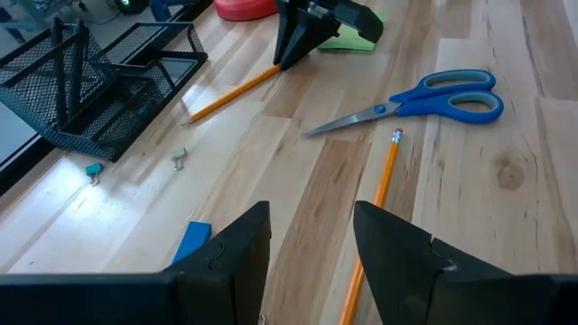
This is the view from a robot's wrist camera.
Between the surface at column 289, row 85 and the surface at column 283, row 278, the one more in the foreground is the surface at column 283, row 278.
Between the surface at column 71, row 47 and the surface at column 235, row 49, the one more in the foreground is the surface at column 71, row 47.
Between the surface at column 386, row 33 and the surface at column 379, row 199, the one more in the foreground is the surface at column 379, row 199.
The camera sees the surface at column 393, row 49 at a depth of 0.363 metres.
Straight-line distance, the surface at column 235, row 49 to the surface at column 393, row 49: 0.224 metres.
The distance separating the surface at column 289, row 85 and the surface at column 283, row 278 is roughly 0.229 metres.
